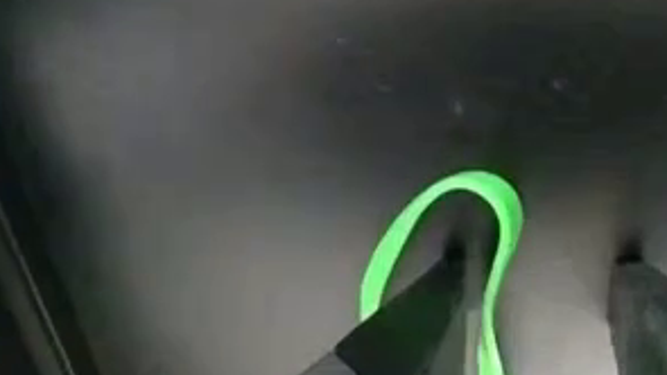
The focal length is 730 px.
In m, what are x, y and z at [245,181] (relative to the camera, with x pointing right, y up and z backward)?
(-0.012, 0.001, -0.110)

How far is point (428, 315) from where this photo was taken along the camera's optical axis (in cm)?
8.4

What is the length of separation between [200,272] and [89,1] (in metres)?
0.04

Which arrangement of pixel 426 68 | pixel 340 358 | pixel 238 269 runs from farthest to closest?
pixel 238 269
pixel 426 68
pixel 340 358

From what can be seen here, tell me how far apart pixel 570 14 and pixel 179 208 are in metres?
0.06

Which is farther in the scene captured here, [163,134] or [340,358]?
[163,134]

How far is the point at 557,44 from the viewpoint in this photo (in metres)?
0.09

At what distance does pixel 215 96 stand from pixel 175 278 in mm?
32

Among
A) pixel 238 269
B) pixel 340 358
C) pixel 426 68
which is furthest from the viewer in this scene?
pixel 238 269

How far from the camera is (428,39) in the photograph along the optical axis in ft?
0.31

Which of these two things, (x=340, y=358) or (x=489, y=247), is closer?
(x=340, y=358)

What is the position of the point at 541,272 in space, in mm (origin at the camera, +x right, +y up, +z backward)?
(31, -12, -104)

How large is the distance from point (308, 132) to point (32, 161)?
0.144 ft

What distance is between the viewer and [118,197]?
4.60 inches

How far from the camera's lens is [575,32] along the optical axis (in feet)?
0.29

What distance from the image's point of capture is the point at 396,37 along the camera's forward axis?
95mm

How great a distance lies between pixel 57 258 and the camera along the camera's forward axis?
124mm

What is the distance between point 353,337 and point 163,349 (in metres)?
0.06

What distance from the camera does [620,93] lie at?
0.09m

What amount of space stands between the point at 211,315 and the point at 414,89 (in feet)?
0.17

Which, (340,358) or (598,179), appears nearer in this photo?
(340,358)

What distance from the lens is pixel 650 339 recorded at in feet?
0.27

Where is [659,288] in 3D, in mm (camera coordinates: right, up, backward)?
(41, -13, -87)
